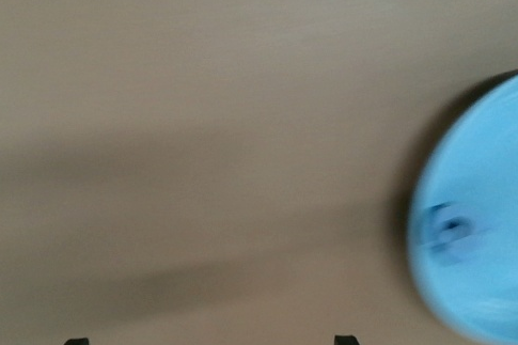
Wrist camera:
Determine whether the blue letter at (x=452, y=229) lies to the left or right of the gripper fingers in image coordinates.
Right
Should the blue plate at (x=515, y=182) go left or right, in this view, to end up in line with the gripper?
Left
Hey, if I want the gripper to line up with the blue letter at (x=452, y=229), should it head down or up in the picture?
Up
